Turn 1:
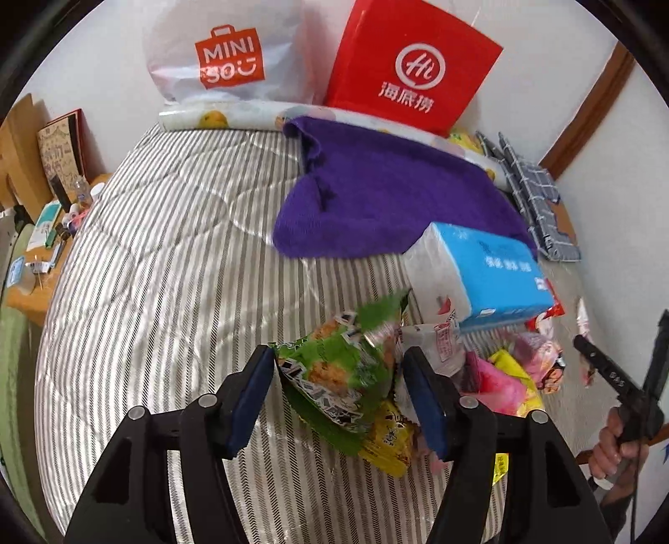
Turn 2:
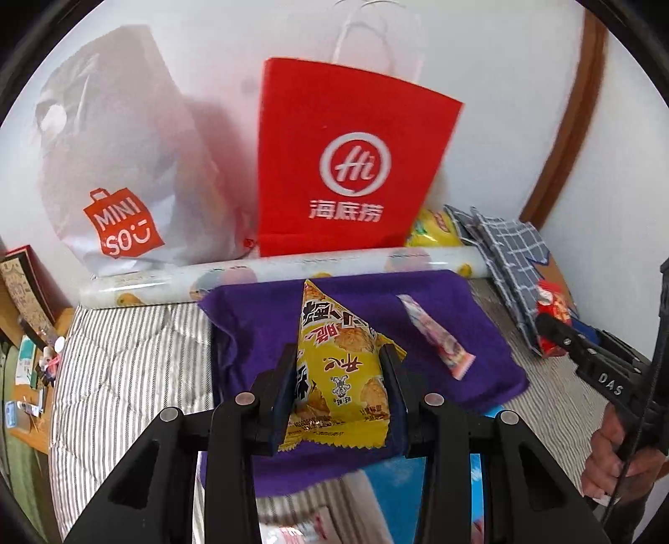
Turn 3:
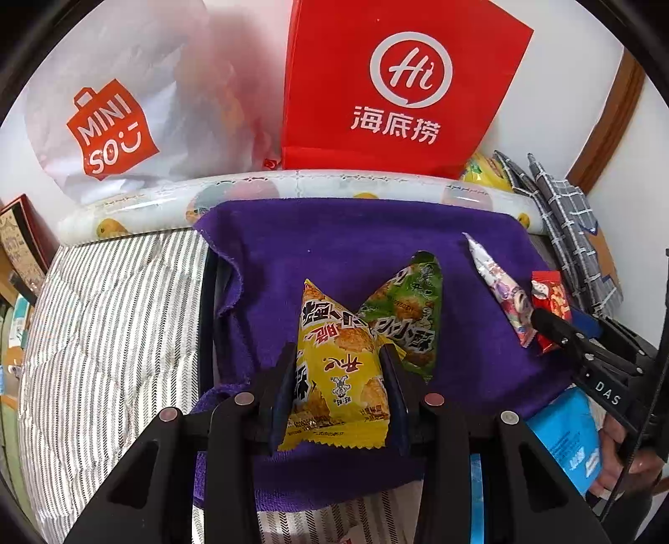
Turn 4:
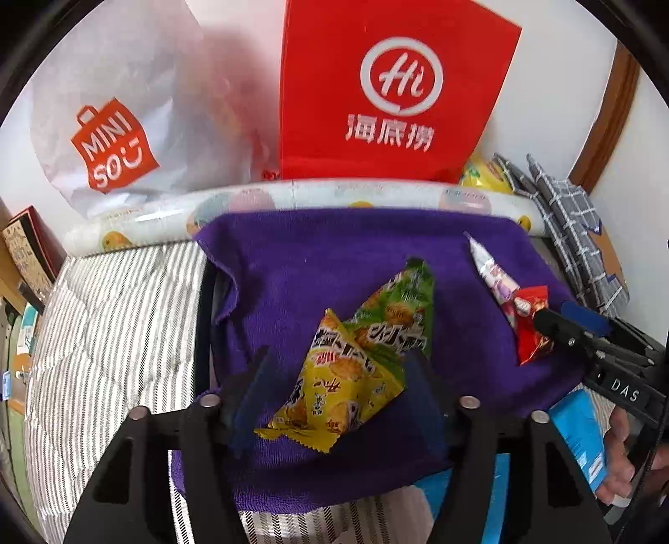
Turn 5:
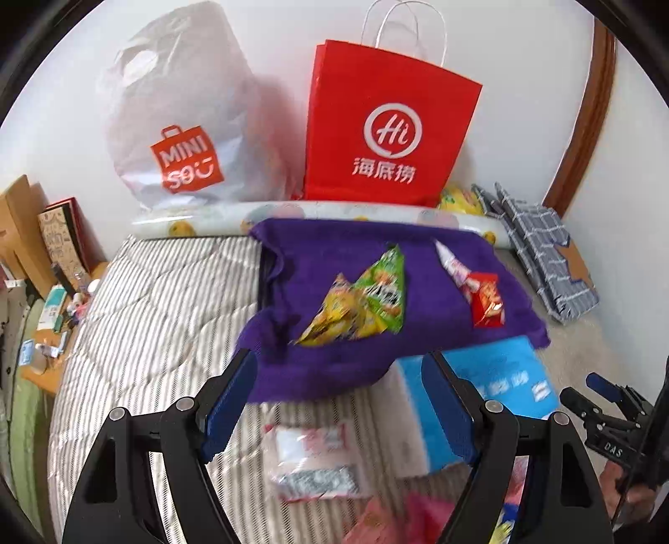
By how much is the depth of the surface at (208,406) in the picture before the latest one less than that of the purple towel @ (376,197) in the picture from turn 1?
0.218m

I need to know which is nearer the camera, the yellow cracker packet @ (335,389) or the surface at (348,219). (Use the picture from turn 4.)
the yellow cracker packet @ (335,389)

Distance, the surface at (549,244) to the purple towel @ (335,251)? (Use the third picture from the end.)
0.377m

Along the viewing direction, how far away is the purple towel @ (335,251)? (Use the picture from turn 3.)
0.217m

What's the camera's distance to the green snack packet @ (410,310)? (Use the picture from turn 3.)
0.151m

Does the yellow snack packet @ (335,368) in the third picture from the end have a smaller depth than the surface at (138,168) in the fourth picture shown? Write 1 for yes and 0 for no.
1

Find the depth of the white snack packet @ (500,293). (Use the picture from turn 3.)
0.206m

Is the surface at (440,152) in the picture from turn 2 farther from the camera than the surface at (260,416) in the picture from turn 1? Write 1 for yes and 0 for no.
1

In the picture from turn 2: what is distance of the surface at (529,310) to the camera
0.330m

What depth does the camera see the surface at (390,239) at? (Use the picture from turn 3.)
0.236m

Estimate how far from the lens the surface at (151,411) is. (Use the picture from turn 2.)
0.182m

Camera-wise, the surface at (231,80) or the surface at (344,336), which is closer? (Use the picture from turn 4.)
the surface at (344,336)

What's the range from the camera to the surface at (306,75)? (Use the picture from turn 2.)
0.191m

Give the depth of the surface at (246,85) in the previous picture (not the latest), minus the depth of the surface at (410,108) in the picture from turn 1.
-0.121m

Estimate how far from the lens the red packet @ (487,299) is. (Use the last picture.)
0.271m

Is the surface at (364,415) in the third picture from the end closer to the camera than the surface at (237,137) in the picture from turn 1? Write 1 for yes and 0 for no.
1

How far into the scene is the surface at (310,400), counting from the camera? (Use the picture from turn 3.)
0.088m

